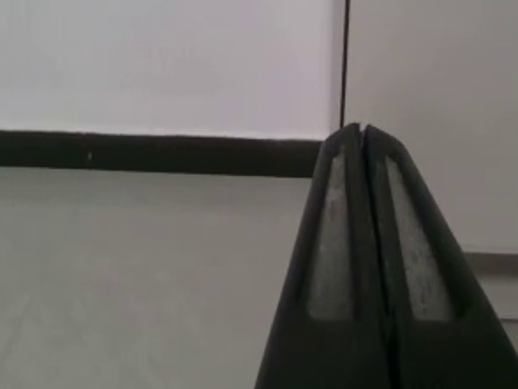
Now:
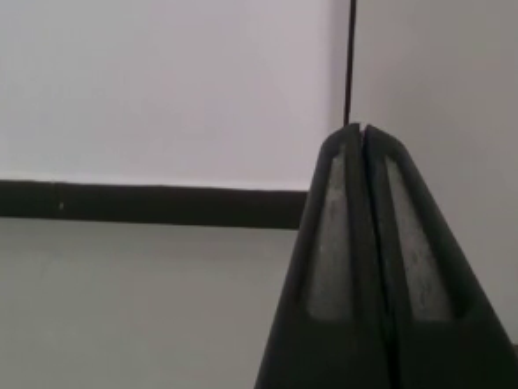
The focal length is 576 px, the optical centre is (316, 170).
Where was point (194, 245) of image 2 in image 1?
[211, 190]
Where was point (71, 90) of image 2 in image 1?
[103, 45]
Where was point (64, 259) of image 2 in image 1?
[94, 201]
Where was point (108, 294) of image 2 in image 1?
[135, 230]
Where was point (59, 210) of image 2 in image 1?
[88, 159]
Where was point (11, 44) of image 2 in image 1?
[52, 3]
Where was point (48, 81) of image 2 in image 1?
[83, 37]
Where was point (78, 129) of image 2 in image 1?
[108, 82]
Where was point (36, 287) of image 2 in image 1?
[70, 224]
